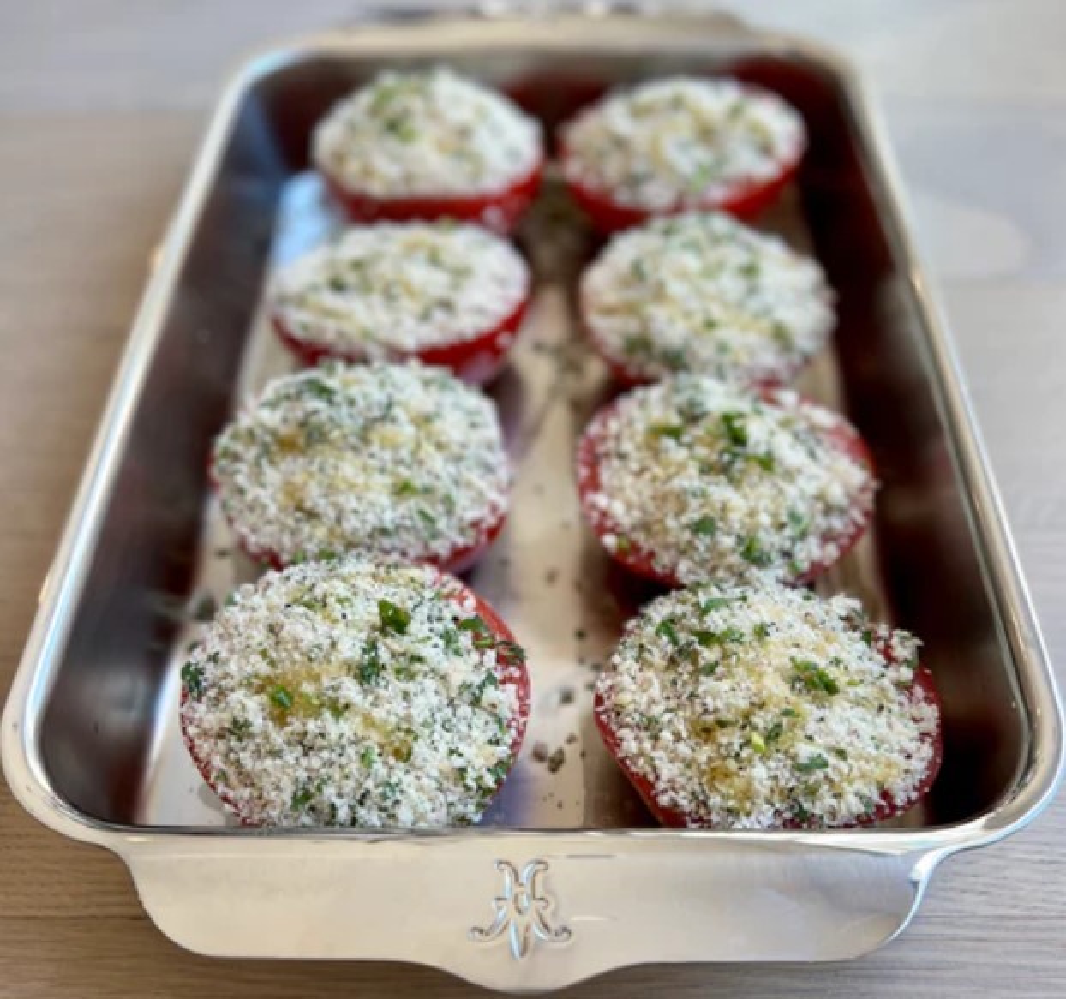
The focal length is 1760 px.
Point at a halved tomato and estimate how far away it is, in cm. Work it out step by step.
Pixel: (503, 674)
Edges: (197, 770), (523, 653)
Apparent span = sqrt((523 - 197)^2 + (770 - 653)^2) = 346 px
Physical span: about 7.8 cm
Distance from the camera = focal length * physical span / apparent span = 1760 * 7.8 / 346 = 39.7 cm
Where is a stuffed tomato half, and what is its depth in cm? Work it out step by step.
Pixel: (355, 699)
Edges: (180, 703), (527, 696)
Apparent span = sqrt((527 - 180)^2 + (703 - 696)^2) = 347 px
Physical span: about 7.5 cm
Distance from the camera = focal length * physical span / apparent span = 1760 * 7.5 / 347 = 38.0 cm
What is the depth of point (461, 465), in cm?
43.6
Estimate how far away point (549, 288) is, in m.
0.547
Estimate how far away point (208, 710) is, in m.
0.385
